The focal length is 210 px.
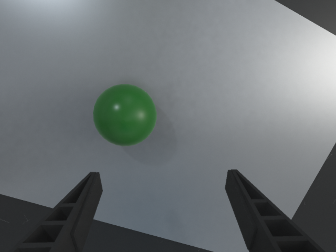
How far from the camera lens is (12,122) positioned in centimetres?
20.8

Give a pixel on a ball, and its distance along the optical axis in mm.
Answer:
(124,115), 164 mm

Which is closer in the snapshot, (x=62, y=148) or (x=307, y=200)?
(x=62, y=148)

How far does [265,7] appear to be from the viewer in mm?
212

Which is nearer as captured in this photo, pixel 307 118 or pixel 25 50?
pixel 25 50

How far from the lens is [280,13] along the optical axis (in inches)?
8.48

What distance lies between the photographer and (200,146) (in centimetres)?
23.8

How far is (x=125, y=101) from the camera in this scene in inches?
6.51

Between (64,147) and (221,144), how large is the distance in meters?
0.172

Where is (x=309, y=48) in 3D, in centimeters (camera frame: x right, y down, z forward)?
(15.4, -8.4, 22.8)

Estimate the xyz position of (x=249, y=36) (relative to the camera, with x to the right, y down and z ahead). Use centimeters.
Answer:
(8.4, -9.3, 21.7)

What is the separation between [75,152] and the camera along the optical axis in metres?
0.222

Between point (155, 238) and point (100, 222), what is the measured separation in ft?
0.234

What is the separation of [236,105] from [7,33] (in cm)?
23.4

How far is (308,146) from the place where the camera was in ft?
0.837

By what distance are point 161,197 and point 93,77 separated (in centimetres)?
15.4

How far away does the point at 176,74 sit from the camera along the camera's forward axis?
217mm

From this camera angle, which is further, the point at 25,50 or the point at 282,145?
the point at 282,145
